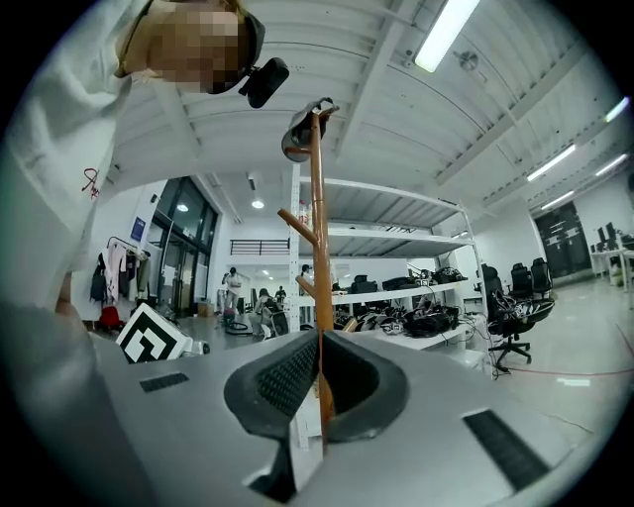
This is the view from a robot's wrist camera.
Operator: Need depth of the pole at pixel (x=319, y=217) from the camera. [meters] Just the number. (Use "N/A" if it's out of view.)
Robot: 0.29
